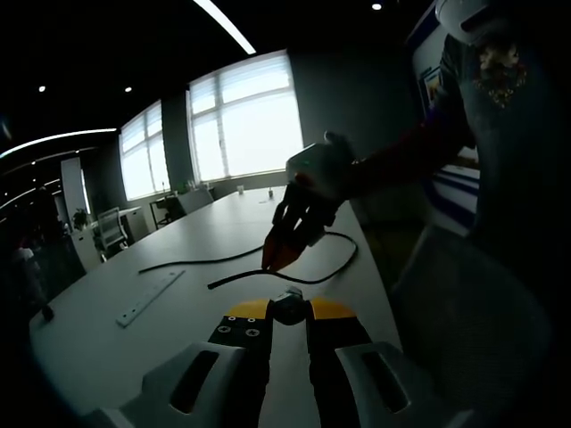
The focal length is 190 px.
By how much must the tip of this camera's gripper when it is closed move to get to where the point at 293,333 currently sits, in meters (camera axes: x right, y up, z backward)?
(0.006, -0.147, -0.170)

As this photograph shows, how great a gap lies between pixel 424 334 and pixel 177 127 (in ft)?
12.68

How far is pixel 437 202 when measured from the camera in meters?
1.66

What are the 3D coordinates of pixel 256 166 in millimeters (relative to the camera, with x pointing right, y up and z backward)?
(-456, 720, -2656)

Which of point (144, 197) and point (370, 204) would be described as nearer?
point (370, 204)

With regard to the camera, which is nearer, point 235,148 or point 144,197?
point 235,148

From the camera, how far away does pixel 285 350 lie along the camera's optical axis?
24.9cm

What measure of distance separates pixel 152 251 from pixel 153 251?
1.3 centimetres

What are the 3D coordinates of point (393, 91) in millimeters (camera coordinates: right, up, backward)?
(1358, 1609, -1765)

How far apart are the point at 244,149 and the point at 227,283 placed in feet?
8.19

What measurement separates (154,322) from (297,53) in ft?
9.83

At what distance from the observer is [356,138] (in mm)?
2122

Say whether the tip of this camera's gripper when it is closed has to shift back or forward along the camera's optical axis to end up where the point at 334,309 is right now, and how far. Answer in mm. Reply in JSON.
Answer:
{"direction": "back", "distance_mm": 23}

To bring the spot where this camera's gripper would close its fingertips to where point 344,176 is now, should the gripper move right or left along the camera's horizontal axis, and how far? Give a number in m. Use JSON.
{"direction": "right", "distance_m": 0.064}

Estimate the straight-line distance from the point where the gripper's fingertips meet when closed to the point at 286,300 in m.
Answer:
0.005

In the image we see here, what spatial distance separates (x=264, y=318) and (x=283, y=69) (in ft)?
9.56

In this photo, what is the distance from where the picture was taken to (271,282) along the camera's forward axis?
44.6cm

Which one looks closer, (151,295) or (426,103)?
(151,295)

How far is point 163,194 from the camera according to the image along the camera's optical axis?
3.26m

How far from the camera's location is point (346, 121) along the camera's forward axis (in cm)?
208.4

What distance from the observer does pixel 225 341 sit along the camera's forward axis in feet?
0.20

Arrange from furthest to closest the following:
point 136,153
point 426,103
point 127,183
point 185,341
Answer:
point 127,183 → point 136,153 → point 426,103 → point 185,341

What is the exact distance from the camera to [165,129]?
112.22 inches

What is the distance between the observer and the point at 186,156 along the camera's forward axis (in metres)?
2.91

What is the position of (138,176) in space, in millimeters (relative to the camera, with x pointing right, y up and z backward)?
(-3579, 954, -3418)

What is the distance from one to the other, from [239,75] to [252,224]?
262.6 cm

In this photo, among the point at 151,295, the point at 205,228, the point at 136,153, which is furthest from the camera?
the point at 136,153
